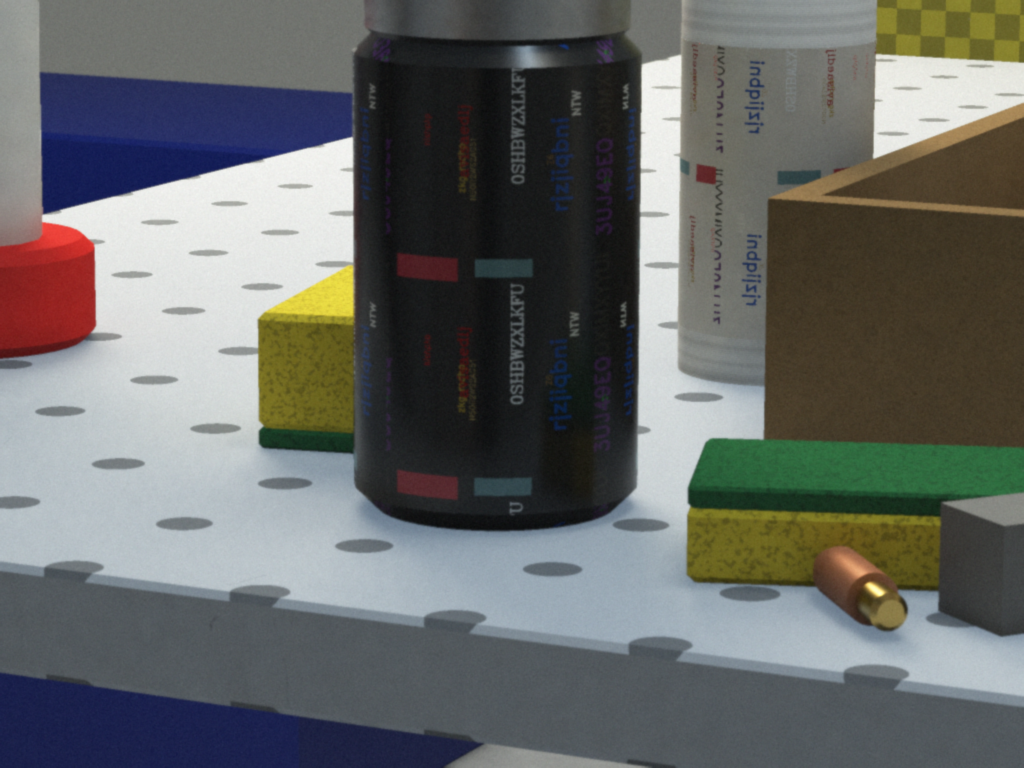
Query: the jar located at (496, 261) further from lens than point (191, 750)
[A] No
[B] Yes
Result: A
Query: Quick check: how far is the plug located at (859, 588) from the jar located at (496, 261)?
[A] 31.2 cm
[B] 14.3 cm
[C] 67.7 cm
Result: B
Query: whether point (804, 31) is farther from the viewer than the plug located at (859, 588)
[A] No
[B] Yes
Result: B
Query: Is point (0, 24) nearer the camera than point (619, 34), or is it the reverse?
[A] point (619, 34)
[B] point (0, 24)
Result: A
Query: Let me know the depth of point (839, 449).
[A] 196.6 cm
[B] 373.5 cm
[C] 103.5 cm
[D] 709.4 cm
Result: C
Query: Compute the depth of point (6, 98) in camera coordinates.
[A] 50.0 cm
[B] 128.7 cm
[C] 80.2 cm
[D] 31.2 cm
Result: B
